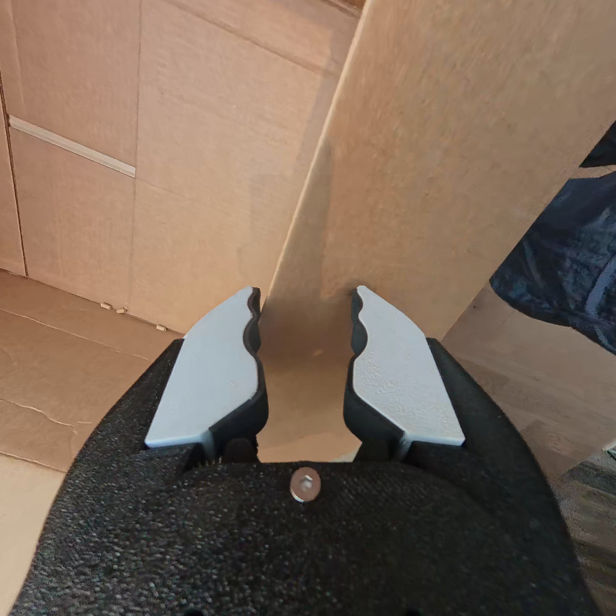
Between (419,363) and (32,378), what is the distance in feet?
1.330

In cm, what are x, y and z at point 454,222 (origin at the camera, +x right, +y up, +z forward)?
(7.3, 4.3, 13.0)

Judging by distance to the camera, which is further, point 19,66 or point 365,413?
point 19,66

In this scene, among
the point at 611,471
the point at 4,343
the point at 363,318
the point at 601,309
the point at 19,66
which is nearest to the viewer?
the point at 363,318

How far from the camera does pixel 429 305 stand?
6.10 inches

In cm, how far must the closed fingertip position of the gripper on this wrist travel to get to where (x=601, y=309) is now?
24.4

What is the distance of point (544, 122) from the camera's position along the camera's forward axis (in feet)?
0.365

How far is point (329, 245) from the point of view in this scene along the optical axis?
124mm

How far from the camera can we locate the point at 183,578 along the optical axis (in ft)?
0.128

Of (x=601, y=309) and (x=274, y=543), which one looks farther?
(x=601, y=309)

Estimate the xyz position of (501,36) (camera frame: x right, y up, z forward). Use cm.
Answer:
(7.0, 9.8, 9.3)

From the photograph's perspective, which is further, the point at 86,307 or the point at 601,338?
the point at 86,307

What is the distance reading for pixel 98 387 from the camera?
1.006 feet

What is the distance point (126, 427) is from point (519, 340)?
147.7 cm

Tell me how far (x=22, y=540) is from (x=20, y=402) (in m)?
0.126

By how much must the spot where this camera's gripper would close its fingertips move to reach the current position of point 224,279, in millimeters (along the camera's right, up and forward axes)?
(-113, 30, 209)

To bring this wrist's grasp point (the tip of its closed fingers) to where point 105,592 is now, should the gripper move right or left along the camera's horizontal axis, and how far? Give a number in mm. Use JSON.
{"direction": "left", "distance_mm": 29}

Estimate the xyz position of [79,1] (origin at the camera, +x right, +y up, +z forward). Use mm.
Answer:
(-206, 277, 233)

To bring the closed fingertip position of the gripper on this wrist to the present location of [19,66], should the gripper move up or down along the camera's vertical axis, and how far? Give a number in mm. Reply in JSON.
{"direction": "up", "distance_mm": 233}

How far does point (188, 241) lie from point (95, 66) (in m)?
0.181

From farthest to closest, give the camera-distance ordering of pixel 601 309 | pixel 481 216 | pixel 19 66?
pixel 19 66, pixel 601 309, pixel 481 216

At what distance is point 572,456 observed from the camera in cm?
146.7

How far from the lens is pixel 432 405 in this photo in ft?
0.226

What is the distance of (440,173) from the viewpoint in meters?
0.116

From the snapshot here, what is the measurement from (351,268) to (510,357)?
1432 millimetres

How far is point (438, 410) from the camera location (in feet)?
0.221

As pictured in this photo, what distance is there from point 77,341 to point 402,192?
0.431 meters
